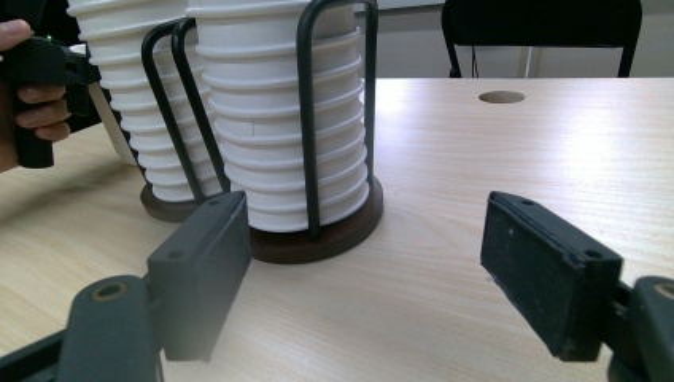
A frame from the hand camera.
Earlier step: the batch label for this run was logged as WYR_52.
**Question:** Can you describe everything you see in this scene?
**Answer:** On a light wood-grain table, two stacks of white ribbed cups stand in holders with dark round bases and black rods. Dark gripper jaws reach in from the bottom corners, and a hand holds a black device at the left edge. A black chair stands behind the table.

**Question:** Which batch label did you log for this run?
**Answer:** WYR_52

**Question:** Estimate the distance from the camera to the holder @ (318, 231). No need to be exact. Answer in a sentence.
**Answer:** I'd estimate 19 cm.

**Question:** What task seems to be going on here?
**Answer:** Handling stacked cups or their holders

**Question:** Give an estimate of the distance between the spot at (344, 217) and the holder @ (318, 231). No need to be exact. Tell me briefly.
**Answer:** Estimated: 2 cm.

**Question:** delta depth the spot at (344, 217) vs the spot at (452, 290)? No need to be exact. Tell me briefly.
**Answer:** Something like 4 cm.

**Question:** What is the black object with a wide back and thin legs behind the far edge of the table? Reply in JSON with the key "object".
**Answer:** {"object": "chair"}

